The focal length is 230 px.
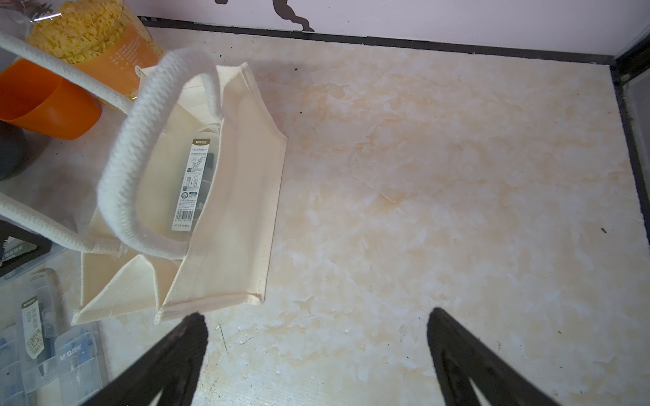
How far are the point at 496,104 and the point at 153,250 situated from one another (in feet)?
1.608

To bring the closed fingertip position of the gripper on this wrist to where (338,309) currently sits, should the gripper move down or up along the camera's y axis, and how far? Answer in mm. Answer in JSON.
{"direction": "down", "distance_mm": 89}

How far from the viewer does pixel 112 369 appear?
295 millimetres

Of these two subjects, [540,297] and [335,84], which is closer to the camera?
[540,297]

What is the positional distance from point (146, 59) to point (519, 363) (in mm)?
661

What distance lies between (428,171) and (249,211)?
0.879 feet

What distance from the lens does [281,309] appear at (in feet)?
1.001

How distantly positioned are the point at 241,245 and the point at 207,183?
3.24 inches

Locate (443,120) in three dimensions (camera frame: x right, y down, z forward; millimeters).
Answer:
(206, -117, 372)

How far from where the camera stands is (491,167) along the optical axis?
0.345 meters

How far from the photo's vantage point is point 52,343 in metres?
0.306

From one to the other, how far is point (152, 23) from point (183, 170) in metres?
0.415

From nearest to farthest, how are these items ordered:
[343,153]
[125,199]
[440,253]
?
[125,199]
[440,253]
[343,153]

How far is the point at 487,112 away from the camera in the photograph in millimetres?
371

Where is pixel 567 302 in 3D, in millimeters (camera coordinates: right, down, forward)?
(319, 126, 291)

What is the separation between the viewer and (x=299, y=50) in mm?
434

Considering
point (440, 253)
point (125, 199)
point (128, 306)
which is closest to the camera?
point (125, 199)

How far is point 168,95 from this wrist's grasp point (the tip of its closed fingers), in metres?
0.112

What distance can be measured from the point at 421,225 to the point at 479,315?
0.411 feet

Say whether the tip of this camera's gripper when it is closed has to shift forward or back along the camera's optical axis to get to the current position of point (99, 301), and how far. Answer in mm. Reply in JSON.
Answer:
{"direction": "forward", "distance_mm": 91}

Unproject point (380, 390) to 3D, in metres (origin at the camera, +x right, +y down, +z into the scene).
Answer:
(0.075, 0.218, 0.275)

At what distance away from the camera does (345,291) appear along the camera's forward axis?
0.309m

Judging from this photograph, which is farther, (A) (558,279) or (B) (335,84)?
(B) (335,84)

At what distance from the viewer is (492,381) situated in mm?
62

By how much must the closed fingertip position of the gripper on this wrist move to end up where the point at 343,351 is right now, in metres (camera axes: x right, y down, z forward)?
(0.032, 0.131, 0.193)

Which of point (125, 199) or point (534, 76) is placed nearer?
point (125, 199)

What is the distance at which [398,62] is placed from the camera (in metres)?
0.411
